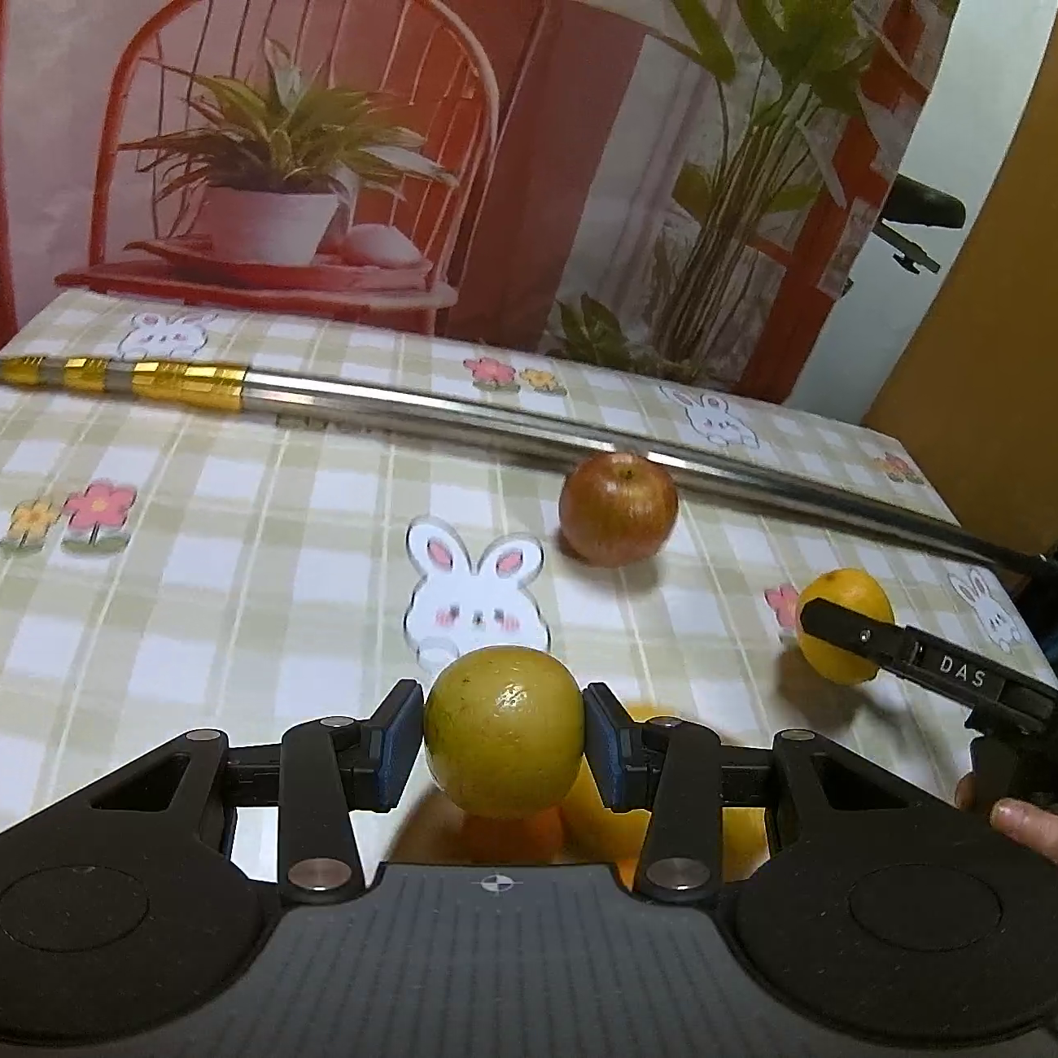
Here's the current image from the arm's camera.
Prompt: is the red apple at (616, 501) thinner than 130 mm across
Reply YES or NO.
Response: YES

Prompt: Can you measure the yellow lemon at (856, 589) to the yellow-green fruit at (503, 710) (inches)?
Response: 9.2 in

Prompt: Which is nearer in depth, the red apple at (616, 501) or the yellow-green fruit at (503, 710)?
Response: the yellow-green fruit

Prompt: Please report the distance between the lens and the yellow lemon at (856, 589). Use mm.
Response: 276 mm

